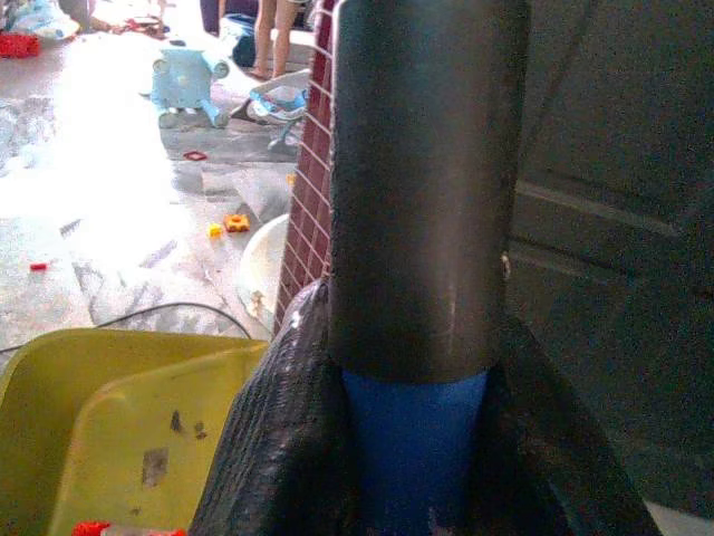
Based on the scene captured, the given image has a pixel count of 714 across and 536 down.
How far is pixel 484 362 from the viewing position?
0.203ft

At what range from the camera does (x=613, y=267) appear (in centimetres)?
67.1

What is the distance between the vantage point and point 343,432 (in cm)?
6.0

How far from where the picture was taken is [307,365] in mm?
64

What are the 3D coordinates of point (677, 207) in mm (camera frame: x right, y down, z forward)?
(433, -77, 604)

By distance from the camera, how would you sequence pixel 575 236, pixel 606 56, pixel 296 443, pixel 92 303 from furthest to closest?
1. pixel 92 303
2. pixel 575 236
3. pixel 606 56
4. pixel 296 443

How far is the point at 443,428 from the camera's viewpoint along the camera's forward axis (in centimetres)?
6.1

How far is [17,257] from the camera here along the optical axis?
112.2 cm

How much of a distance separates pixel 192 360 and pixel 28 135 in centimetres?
155.0

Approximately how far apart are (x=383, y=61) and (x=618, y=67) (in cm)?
60.3

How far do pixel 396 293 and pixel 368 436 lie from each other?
0.83 inches

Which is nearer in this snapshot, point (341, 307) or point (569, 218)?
point (341, 307)

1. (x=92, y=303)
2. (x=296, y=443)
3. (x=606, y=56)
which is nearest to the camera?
(x=296, y=443)

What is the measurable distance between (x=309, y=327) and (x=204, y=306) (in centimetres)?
111.4

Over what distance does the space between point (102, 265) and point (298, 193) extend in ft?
2.31

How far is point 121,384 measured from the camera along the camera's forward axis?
1.690ft

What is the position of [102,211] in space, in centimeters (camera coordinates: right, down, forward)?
(-75.1, -15.7, 133.8)

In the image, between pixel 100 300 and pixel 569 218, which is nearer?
pixel 569 218

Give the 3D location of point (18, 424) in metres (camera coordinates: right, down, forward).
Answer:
(-0.307, 0.146, 0.413)

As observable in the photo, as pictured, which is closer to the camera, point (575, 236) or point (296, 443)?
point (296, 443)

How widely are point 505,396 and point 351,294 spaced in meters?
0.03

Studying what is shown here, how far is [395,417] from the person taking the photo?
0.06m

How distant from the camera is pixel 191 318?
107.5 cm
